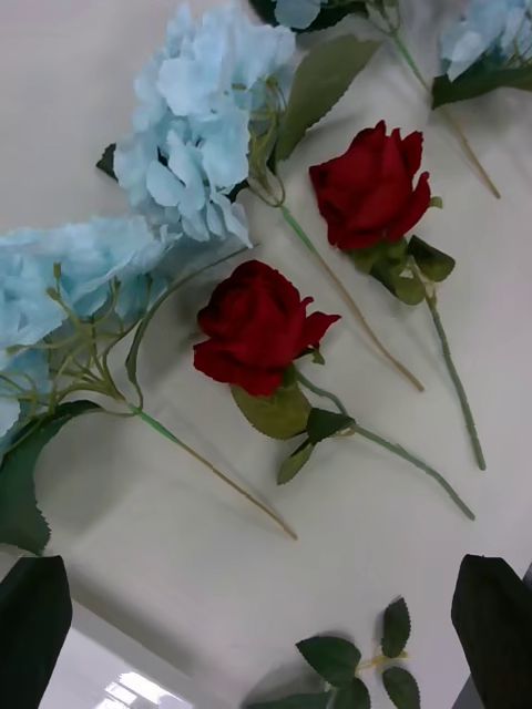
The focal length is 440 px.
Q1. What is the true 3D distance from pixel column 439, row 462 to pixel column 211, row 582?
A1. They're about 0.218 meters apart.

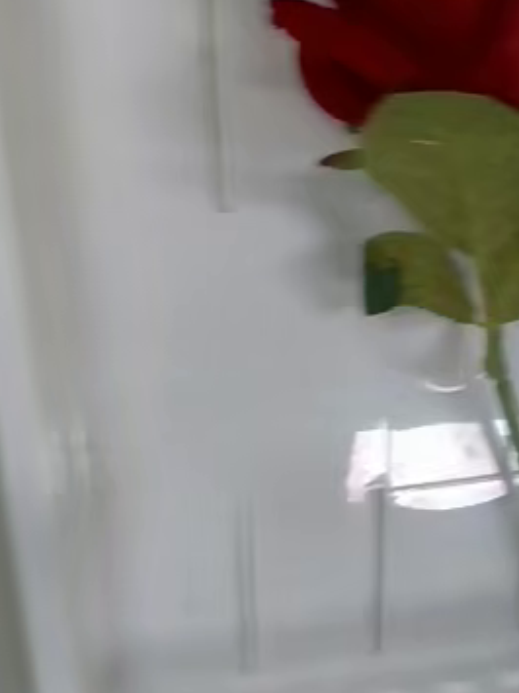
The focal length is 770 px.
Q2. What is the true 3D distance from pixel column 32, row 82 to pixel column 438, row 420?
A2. They're about 0.172 meters apart.

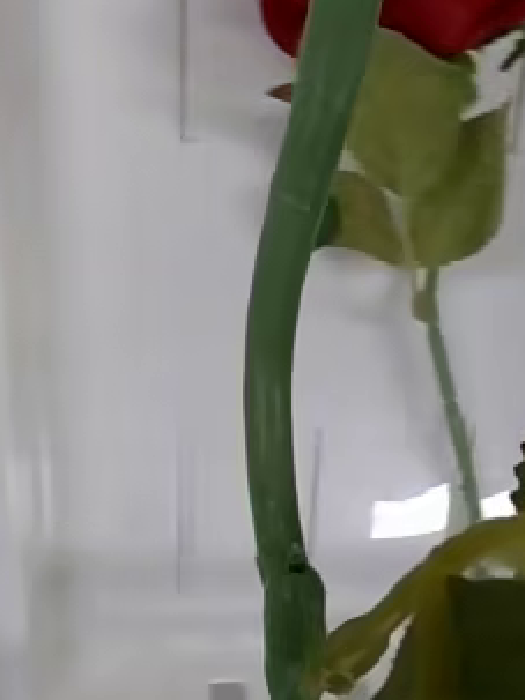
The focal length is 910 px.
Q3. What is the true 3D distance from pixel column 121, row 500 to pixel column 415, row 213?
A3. They're about 0.155 meters apart.

